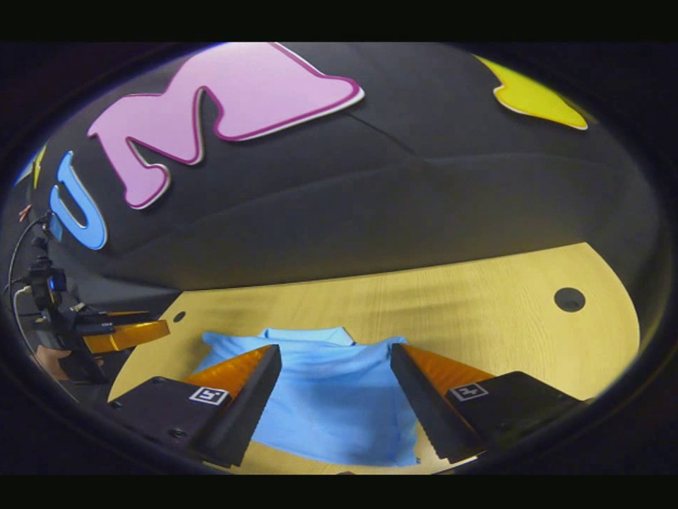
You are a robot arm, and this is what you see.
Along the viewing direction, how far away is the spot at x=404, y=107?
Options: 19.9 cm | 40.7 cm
19.9 cm

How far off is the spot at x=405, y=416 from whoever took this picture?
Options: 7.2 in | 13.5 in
7.2 in

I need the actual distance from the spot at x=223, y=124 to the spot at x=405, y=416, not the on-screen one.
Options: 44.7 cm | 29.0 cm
44.7 cm

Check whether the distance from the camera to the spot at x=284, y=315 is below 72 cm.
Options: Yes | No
Yes

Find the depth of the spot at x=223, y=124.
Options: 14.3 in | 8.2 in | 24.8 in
8.2 in

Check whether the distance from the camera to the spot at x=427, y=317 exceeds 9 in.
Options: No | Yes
Yes

